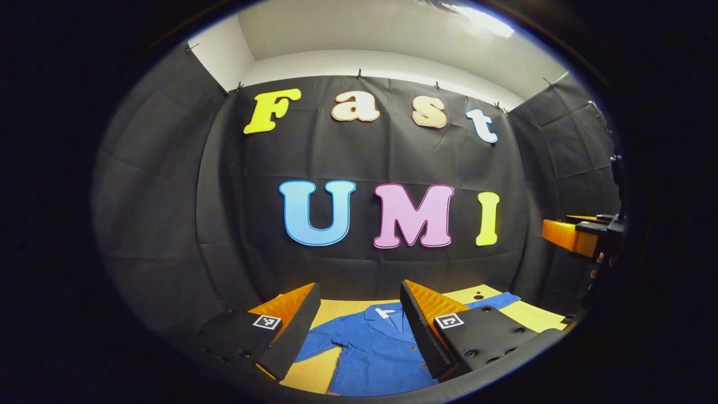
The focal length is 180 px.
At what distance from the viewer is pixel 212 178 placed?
661 millimetres

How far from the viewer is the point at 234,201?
2.389 feet

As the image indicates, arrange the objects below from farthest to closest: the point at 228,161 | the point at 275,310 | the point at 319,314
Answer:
1. the point at 228,161
2. the point at 319,314
3. the point at 275,310

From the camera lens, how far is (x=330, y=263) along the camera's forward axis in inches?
29.75

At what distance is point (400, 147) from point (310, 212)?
1.687ft

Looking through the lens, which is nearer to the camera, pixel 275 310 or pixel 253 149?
pixel 275 310

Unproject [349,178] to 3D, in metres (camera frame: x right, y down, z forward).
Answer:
(-0.037, -0.130, 0.758)

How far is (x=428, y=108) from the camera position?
768 mm

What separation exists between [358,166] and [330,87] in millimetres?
568

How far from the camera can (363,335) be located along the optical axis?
0.46m

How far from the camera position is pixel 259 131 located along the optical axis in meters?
0.75

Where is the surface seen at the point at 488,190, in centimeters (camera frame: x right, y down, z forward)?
(66.6, -8.7, 73.8)

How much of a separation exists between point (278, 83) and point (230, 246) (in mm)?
1097

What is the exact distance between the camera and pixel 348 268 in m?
0.76

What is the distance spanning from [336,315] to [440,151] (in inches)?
37.67

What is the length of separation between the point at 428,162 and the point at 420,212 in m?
0.26

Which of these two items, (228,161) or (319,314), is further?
(228,161)

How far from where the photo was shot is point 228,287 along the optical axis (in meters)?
0.64

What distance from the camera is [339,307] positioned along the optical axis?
0.69m

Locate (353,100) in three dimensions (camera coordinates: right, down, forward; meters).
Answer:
(-0.025, -0.616, 0.776)

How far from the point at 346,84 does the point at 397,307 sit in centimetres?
130.3

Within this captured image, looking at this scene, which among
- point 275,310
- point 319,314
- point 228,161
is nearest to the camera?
point 275,310

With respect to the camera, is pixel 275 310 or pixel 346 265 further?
pixel 346 265
